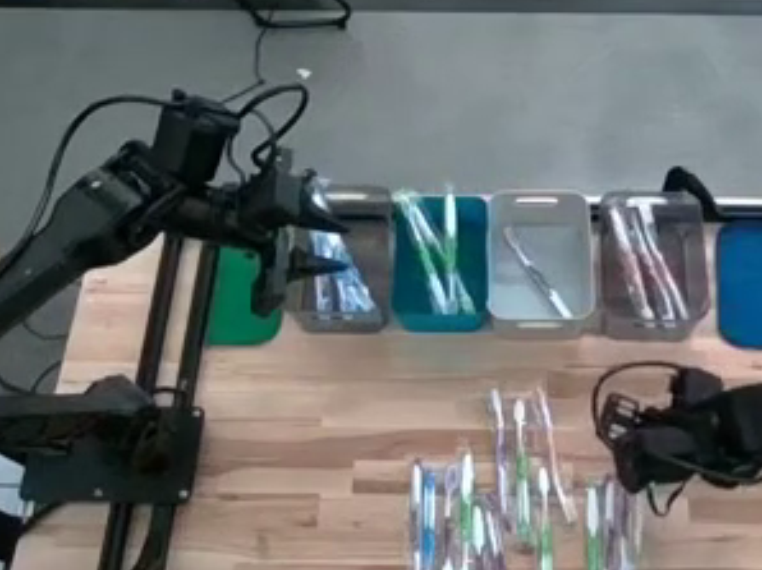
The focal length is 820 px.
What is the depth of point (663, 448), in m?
0.795
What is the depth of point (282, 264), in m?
0.815
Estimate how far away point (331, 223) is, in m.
0.897
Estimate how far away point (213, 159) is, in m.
0.773
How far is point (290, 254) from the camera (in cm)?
83.6
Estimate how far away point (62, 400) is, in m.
0.851
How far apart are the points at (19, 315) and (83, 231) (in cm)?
9.0
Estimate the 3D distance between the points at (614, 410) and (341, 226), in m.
0.366
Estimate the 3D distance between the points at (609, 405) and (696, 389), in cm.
9.9
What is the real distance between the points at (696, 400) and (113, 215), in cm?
61.8
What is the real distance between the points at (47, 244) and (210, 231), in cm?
15.0
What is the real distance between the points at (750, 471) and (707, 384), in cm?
16.4
